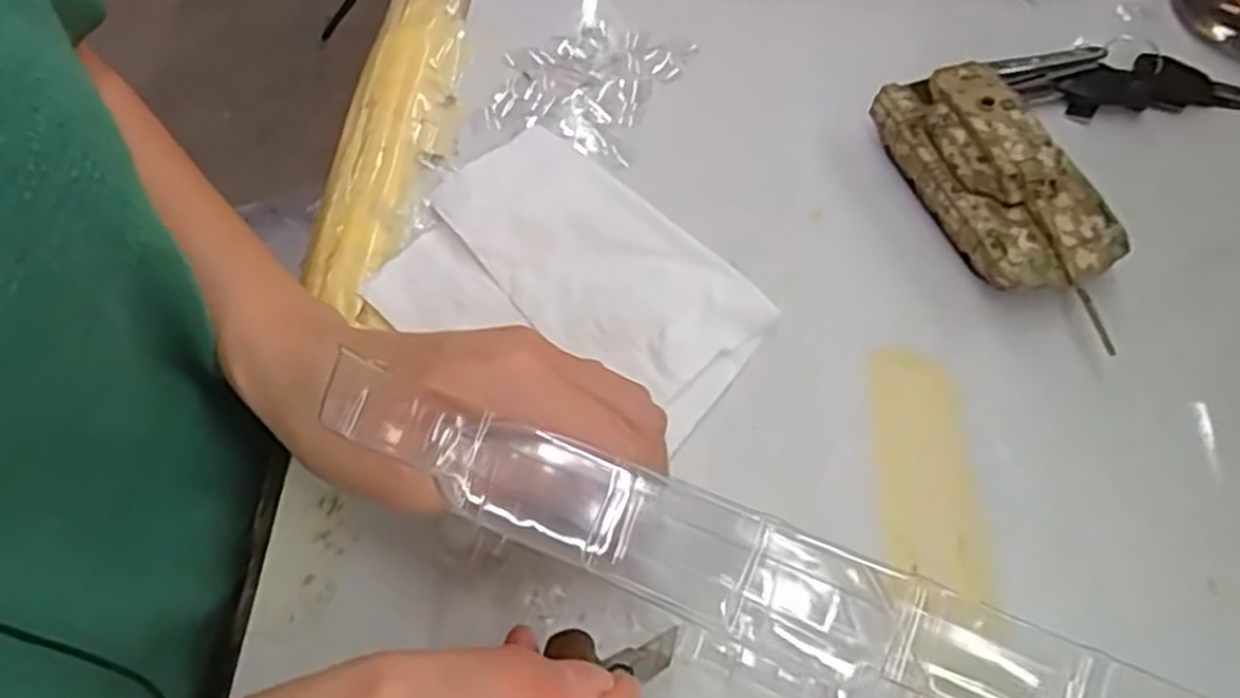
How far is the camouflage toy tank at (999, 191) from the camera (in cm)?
31.4
